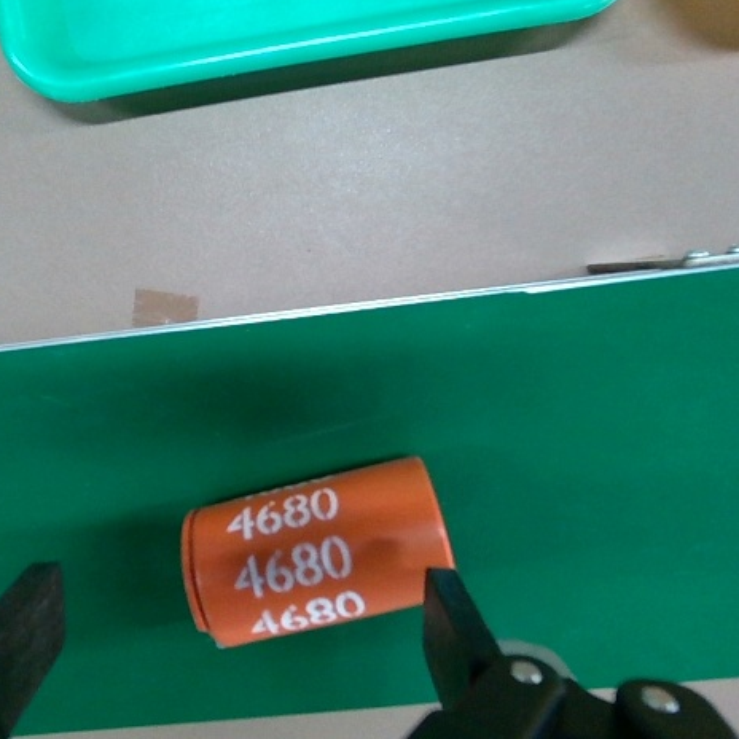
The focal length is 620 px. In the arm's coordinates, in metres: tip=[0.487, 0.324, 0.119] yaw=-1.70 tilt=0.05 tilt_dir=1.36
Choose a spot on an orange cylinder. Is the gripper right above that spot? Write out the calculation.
Orange cylinder: pixel (336, 548)
Where the gripper would land: (257, 545)
Offset right in the picture: about 0.024 m
Offset up in the picture: about 0.000 m
Picture right, in the arm's axes = (cos(yaw), sin(yaw)) = (cos(-1.70), sin(-1.70)) = (-0.129, -0.992)
Picture up, in the arm's axes = (-sin(yaw), cos(yaw)) = (0.992, -0.129)
Move = offset right * picture right + offset up * picture up = 0.024 * (-0.129, -0.992) + 0.000 * (0.992, -0.129) = (-0.003, -0.024) m
Goal = tip + move = (0.487, 0.324) + (-0.003, -0.024) = (0.484, 0.300) m
Distance to move = sqrt((-0.003)^2 + (-0.024)^2) = 0.024 m
Lined up (within 0.02 m)? 0.024 >= 0.02, so no
